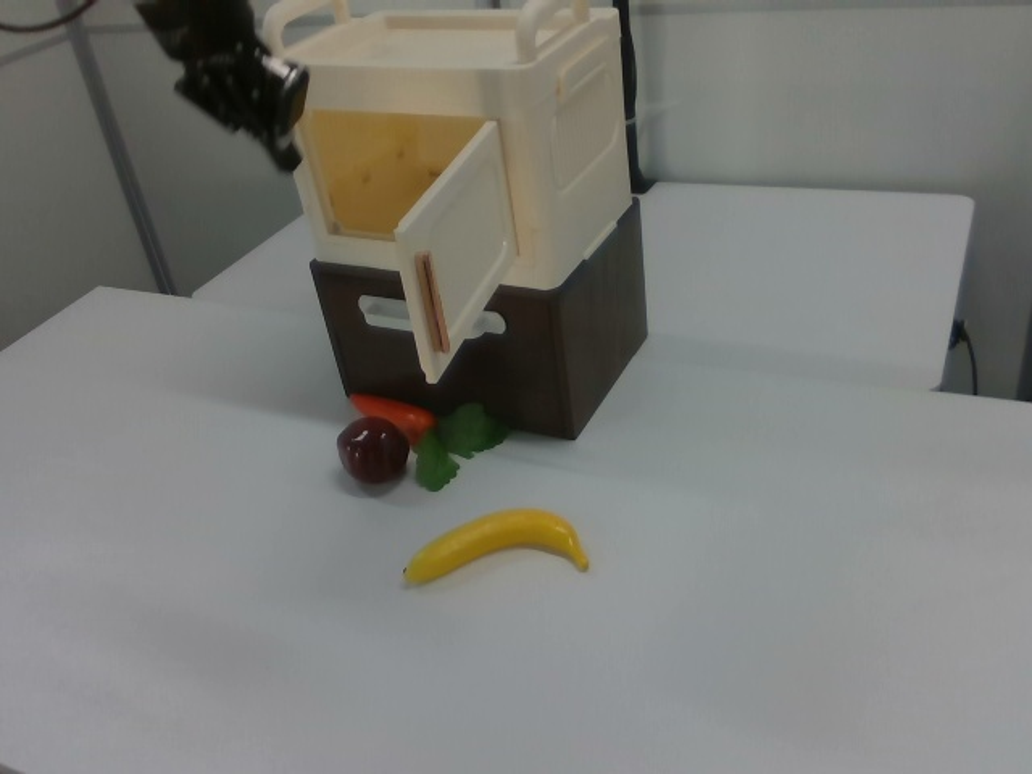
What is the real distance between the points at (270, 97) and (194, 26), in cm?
9.3
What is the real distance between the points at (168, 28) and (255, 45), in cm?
6.3
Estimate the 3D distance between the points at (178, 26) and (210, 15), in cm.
2.4
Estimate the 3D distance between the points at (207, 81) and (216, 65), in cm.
1.6
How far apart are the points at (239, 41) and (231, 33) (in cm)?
0.9
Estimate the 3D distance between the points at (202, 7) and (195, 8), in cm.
0.5
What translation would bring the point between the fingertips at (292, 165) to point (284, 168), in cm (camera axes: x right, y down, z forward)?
-0.4, 0.5, -1.1
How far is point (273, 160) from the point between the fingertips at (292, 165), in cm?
1.9
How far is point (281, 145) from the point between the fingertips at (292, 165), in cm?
3.0
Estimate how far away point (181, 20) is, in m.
0.695
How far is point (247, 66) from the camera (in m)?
0.740
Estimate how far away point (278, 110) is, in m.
0.765
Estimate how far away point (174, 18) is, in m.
0.695
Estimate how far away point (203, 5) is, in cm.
69.4
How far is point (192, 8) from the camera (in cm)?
69.2
